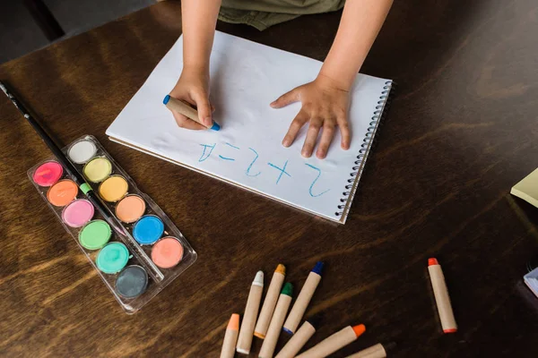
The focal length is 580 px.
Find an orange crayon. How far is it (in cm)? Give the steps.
Position in the image: (441, 296)
Edges: (431, 258), (451, 332)
Size in pixels = sqrt((451 - 431)^2 + (332 - 258)^2) = 77 px
Physical size ≈ 8.2 cm
Depth = focal length * physical size / size in pixels = 580 * 8.2 / 77 = 61.8 cm
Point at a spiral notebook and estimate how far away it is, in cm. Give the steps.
Position in the image: (255, 128)
Edges: (134, 98), (368, 152)
Size in pixels = sqrt((368 - 134)^2 + (152 - 98)^2) = 240 px
Physical size ≈ 30.1 cm
Depth = focal length * physical size / size in pixels = 580 * 30.1 / 240 = 72.7 cm
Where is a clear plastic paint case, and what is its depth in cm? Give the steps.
Position in the image: (132, 214)
Edges: (55, 158), (166, 285)
Size in pixels = sqrt((166 - 55)^2 + (285 - 158)^2) = 169 px
Physical size ≈ 19.1 cm
Depth = focal length * physical size / size in pixels = 580 * 19.1 / 169 = 65.6 cm
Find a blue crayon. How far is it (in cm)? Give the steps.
Position in the image: (303, 299)
Edges: (287, 332), (321, 262)
Size in pixels = sqrt((321 - 287)^2 + (332 - 262)^2) = 78 px
Physical size ≈ 8.2 cm
Depth = focal length * physical size / size in pixels = 580 * 8.2 / 78 = 61.0 cm
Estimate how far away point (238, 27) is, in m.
0.837
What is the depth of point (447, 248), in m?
0.652
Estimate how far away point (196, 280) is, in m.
0.632
